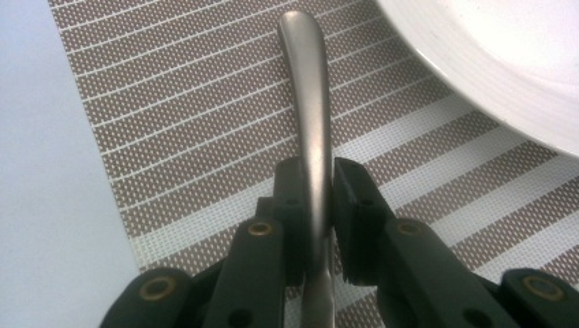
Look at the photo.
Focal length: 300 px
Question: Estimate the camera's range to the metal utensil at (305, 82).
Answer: 10.7 centimeters

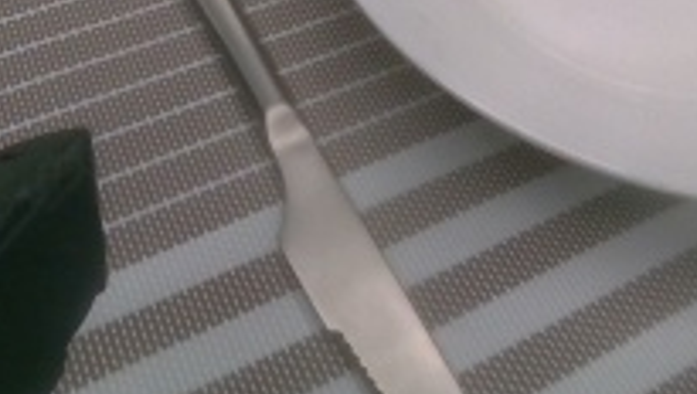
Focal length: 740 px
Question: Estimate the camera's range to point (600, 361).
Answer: 17.4 centimeters

